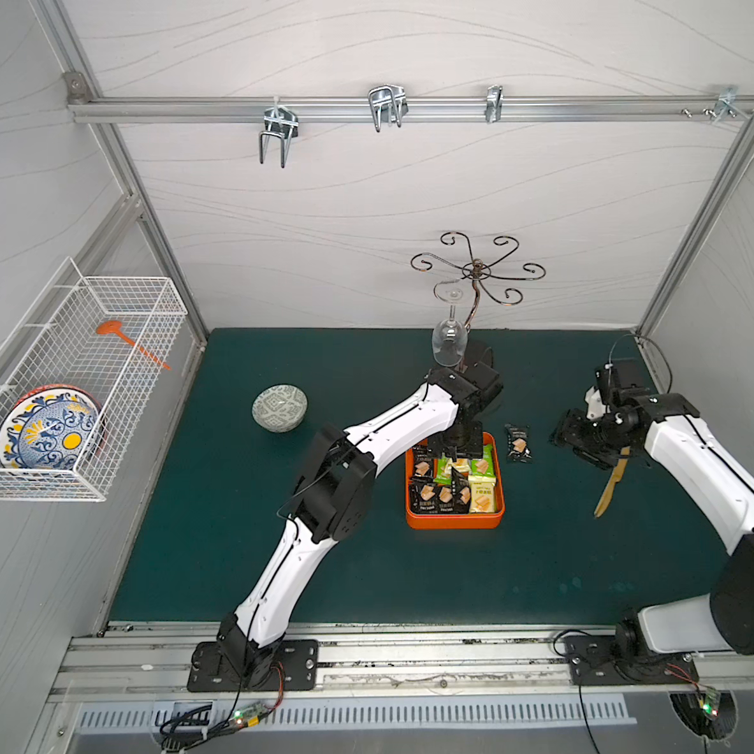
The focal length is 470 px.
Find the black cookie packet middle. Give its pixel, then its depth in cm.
(456, 496), 90.3 cm
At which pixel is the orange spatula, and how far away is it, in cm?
(112, 327), 79.2 cm
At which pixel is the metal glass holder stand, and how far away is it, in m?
(469, 378), 0.789 m
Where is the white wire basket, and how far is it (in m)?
(75, 387), 0.612 m
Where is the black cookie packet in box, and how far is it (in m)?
(424, 494), 0.907 m
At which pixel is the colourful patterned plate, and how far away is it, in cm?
(72, 435), 63.7 cm
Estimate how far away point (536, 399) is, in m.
0.84
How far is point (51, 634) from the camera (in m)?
0.73
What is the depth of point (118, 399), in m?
0.63
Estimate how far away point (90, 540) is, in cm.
82.4
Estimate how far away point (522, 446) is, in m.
1.00
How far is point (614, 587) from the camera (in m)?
0.83
